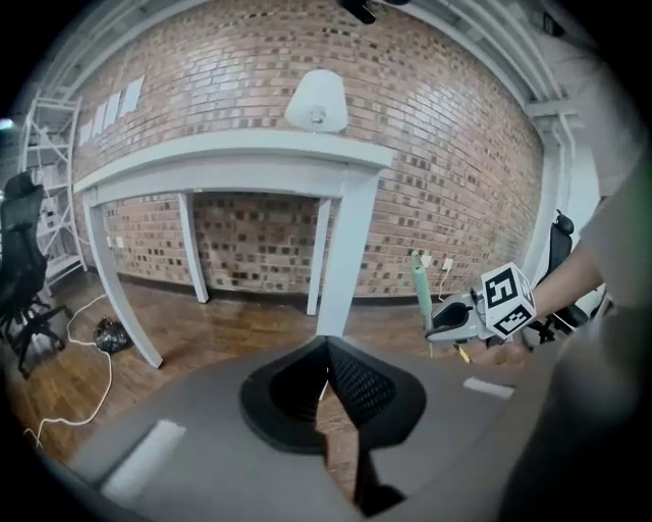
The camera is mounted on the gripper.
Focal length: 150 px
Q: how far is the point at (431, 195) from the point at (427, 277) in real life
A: 0.613 m
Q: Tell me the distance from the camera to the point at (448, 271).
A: 1.076 m
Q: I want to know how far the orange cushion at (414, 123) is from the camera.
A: I don't see any orange cushion in this image.
